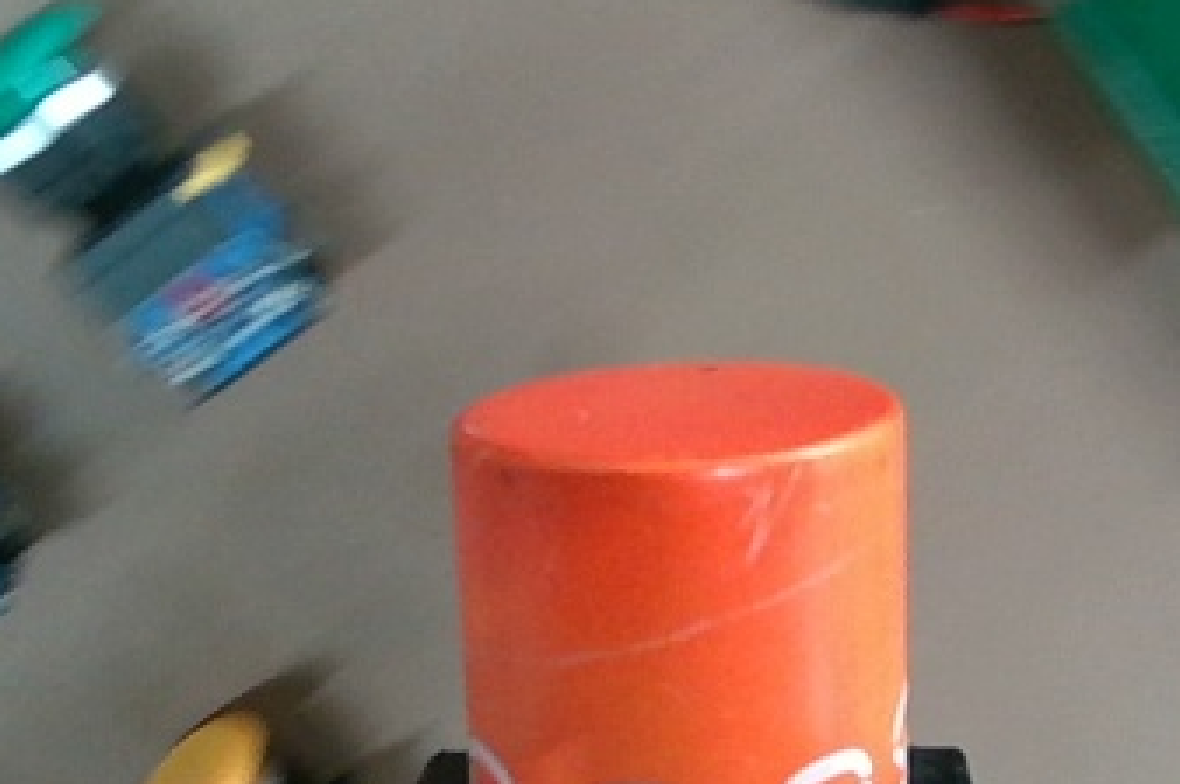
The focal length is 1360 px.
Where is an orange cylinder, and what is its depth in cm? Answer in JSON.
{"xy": [677, 530], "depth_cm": 11.3}
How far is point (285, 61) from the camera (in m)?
0.288
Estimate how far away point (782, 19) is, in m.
0.308
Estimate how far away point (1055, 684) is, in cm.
40.6
